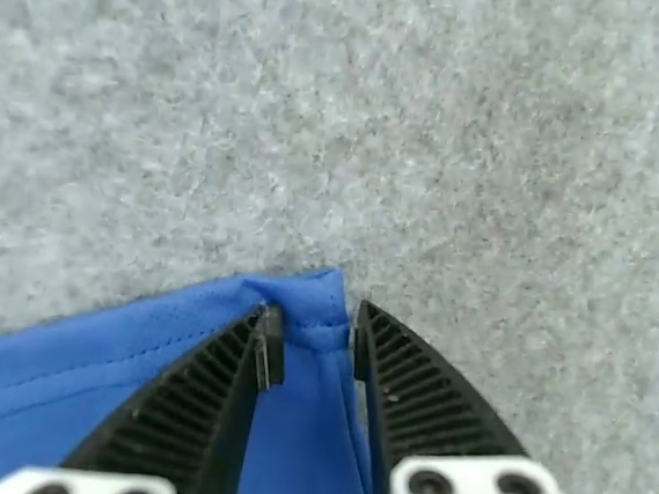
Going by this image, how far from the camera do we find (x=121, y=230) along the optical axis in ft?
0.357

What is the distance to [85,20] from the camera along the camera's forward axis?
3.92 inches

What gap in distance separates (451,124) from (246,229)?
5.5cm

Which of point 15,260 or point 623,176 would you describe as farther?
point 623,176

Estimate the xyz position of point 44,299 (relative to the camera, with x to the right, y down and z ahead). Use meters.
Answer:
(-0.059, 0.011, 0.107)

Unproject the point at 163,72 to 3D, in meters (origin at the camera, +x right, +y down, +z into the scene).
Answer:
(-0.034, -0.036, 0.105)

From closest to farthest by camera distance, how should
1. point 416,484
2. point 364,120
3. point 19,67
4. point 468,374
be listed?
point 416,484, point 19,67, point 364,120, point 468,374

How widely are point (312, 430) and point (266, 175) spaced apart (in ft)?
0.197

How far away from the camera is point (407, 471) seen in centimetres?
7.6

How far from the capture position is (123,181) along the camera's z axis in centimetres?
10.7

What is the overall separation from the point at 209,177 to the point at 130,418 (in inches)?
1.98

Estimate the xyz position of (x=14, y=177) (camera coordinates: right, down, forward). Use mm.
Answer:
(-62, -14, 101)

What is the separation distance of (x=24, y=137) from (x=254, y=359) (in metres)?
0.064

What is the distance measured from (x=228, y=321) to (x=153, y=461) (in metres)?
0.037

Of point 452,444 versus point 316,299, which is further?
point 316,299

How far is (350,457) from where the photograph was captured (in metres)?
0.126

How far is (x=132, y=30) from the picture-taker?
10.2 cm

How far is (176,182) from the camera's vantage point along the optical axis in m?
0.110

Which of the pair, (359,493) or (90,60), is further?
(359,493)

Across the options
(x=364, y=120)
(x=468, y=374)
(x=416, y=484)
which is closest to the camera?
(x=416, y=484)

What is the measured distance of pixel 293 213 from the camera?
11.9 cm

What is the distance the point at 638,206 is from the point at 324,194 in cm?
9.0

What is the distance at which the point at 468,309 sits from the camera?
5.47 inches
